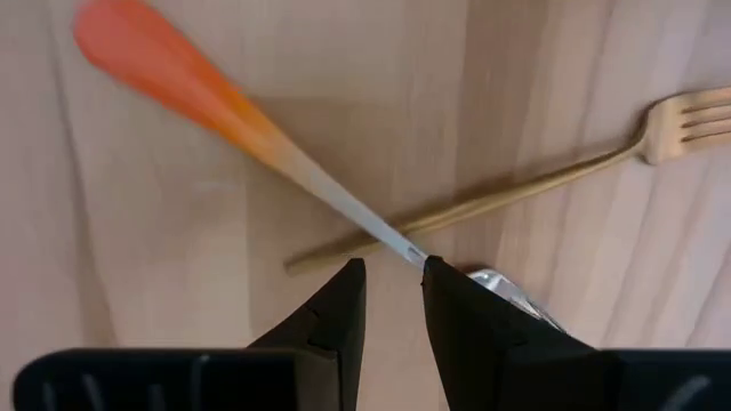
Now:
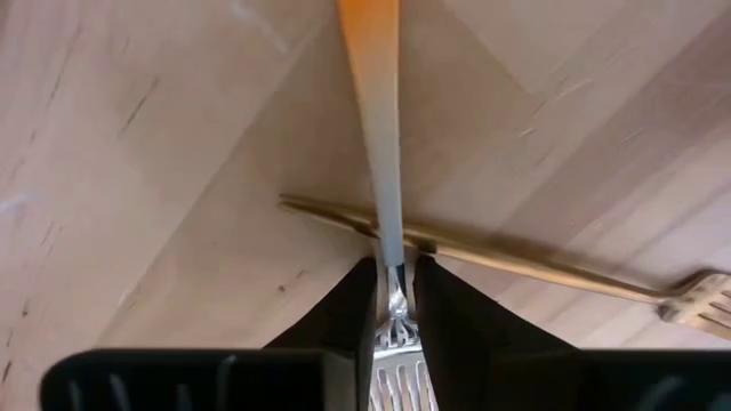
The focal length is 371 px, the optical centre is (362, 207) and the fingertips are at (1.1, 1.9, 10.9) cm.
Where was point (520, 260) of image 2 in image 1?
[491, 197]
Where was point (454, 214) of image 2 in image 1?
[417, 198]
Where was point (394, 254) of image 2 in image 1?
[398, 243]
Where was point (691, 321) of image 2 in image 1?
[683, 148]
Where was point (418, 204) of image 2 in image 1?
[388, 207]
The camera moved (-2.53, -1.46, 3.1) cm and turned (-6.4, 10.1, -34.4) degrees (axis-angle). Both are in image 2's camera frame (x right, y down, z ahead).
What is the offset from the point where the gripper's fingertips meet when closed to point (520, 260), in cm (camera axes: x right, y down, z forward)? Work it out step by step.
Same point in image 1: (491, 197)
Lens distortion: small
Without the rotation = (491, 197) rotated by (6.4, -10.1, 34.4) degrees = (421, 212)
Shift in x = 421 - 520 = -99 px
Pixels from centre = 421 - 362 = 59 px
Depth = (focal length × move right - pixels from centre × move ahead) / shift = (371 × (-2.53) - 59 × 3.1) / (-99) = (-938.63 - 182.9) / (-99) = -1121.53 / (-99) = 11.3 cm
Right of the camera = (x - centre x) × depth / focal length = (520 - 362) × 11.3 / 371 = 4.8 cm
Down from the camera = (y - centre y) × depth / focal length = (260 - 207) × 11.3 / 371 = 1.6 cm
Offset = (right, down, depth) - fingertips = (4.8, 1.6, 11.3) - (1.1, 1.9, 10.9) = (3.7, -0.3, 0.4) cm
Would closing now pinch that exact spot? maybe
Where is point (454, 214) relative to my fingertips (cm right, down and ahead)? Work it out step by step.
Same point in image 1: (417, 198)
Lens distortion: small
Without the rotation = (417, 198) rotated by (6.4, -10.1, 34.4) degrees = (363, 172)
Shift in x = 363 - 454 = -91 px
Pixels from centre = 363 - 362 = 1 px
Depth = (focal length × move right - pixels from centre × move ahead) / shift = (371 × (-2.53) - 1 × 3.1) / (-91) = (-938.63 - 3.1) / (-91) = -941.73 / (-91) = 10.3 cm
Right of the camera = (x - centre x) × depth / focal length = (454 - 362) × 10.3 / 371 = 2.6 cm
Down from the camera = (y - centre y) × depth / focal length = (214 - 207) × 10.3 / 371 = 0.2 cm
Offset = (right, down, depth) - fingertips = (2.6, 0.2, 10.3) - (1.1, 1.9, 10.9) = (1.5, -1.7, -0.6) cm
Would closing now pinch that exact spot? maybe
